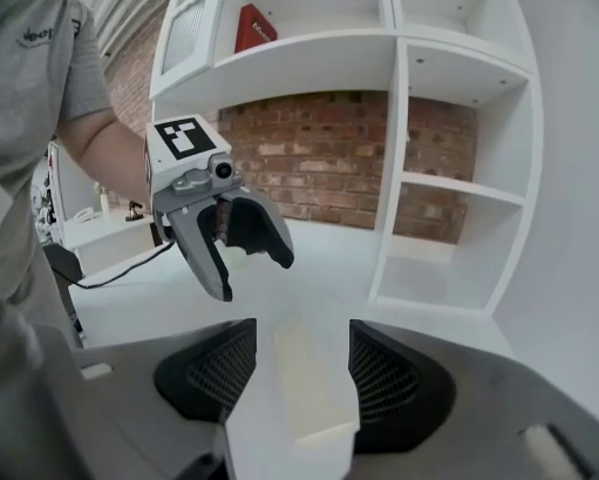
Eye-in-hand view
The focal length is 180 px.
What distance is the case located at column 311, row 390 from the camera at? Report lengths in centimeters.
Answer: Roughly 19.2 centimeters.
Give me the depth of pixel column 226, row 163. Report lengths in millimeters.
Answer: Roughly 171 millimeters.
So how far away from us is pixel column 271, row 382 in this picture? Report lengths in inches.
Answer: Roughly 8.0 inches.
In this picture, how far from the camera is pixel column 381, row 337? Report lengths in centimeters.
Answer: Roughly 6.8 centimeters.
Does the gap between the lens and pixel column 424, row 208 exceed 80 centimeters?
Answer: No.
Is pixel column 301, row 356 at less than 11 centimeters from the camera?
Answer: No.
